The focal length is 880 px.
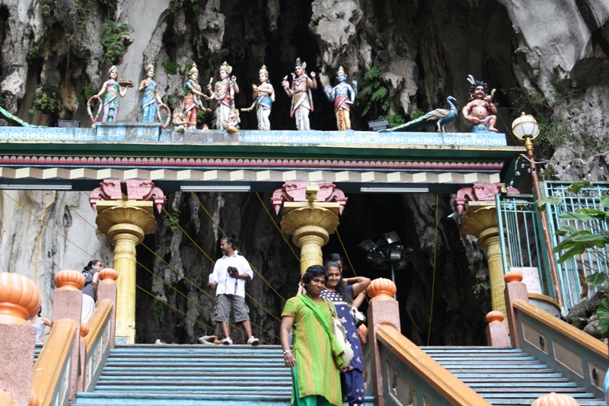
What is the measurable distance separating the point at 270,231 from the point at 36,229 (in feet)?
20.8

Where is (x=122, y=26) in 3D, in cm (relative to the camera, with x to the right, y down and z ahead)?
(-401, -389, 1927)

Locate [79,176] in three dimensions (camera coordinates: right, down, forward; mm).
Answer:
(-3745, -444, 14570)

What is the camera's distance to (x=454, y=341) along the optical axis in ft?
68.5

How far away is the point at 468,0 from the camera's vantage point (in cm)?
1923

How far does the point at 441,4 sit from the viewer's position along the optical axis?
792 inches

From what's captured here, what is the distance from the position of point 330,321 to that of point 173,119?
29.6 ft

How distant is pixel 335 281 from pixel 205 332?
523 inches

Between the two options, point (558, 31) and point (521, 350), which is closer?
point (521, 350)

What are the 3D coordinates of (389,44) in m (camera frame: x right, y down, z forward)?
(1.96, -3.66, 20.22)

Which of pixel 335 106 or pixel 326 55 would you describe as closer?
pixel 335 106

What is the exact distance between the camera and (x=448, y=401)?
255 inches

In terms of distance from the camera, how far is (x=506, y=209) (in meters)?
14.3

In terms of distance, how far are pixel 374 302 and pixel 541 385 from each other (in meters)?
1.89

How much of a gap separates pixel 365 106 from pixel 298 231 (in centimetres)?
613

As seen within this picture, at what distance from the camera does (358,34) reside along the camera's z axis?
20.0 meters

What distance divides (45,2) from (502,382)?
13297mm

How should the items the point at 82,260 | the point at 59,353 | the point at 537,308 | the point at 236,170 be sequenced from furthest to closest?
the point at 82,260 → the point at 236,170 → the point at 537,308 → the point at 59,353

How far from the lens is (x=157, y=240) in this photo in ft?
63.3

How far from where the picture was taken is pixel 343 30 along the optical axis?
63.4ft

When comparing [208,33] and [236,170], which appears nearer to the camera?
[236,170]

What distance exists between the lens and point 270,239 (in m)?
22.5

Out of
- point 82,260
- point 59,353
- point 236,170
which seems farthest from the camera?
point 82,260
